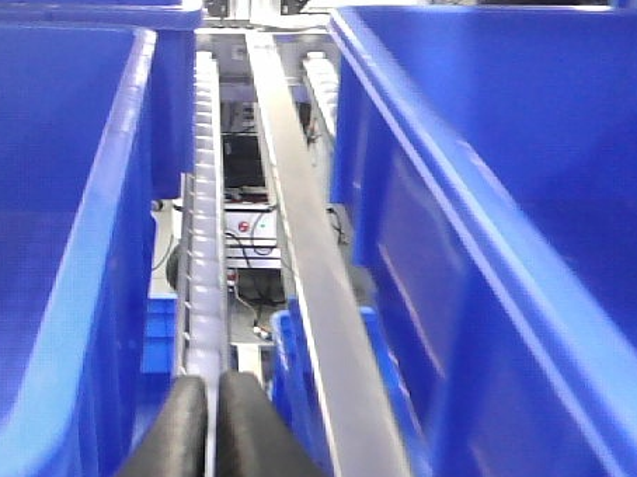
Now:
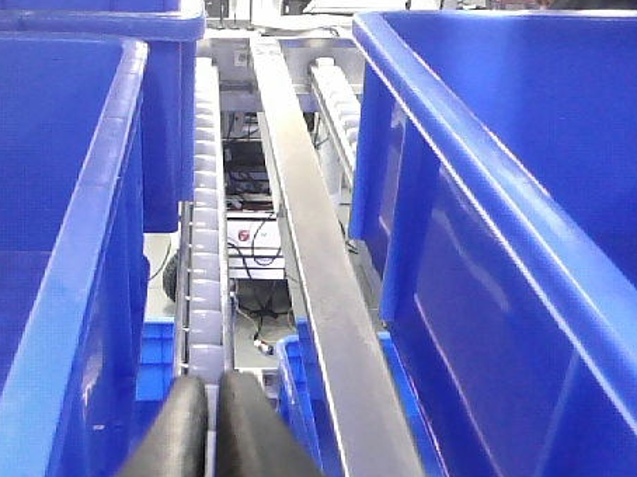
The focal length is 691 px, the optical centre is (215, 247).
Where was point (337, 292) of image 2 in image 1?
[315, 241]
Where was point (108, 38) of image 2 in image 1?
[121, 27]
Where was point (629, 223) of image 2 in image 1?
[576, 192]
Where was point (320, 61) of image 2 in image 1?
[311, 54]
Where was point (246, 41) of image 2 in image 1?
[242, 36]
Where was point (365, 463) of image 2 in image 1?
[329, 358]
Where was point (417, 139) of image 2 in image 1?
[378, 108]
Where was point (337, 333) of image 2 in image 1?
[313, 270]
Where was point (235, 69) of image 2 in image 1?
[233, 62]
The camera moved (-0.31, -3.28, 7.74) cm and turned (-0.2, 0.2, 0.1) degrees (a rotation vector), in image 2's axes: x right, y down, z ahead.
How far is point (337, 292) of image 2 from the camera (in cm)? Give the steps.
Same point in image 1: (315, 241)
Lens distortion: small
With the camera's turn undone = (315, 241) rotated by (0.2, -0.2, -0.1) degrees = (313, 238)
Parallax in y = 238 − 292 = -54 px
Pixels from centre = 238 − 247 = -9 px
Depth = (focal length × move down − pixels from centre × move ahead) / parallax = (691 × (-3.28) − (-9) × 7.74) / (-54) = (-2266.48 − (-69.66)) / (-54) = -2196.82 / (-54) = 40.7 cm
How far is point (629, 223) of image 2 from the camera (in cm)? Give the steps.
Same point in image 1: (576, 192)
Lens distortion: small
With the camera's turn undone = (576, 192) rotated by (0.2, -0.2, -0.1) degrees = (573, 189)
Parallax in x = 573 − 629 = -56 px
Pixels from centre = 573 − 215 = 358 px
Depth = (focal length × move right − pixels from centre × move ahead) / parallax = (691 × (-0.31) − 358 × 7.74) / (-56) = (-214.21 − 2770.92) / (-56) = -2985.13 / (-56) = 53.3 cm
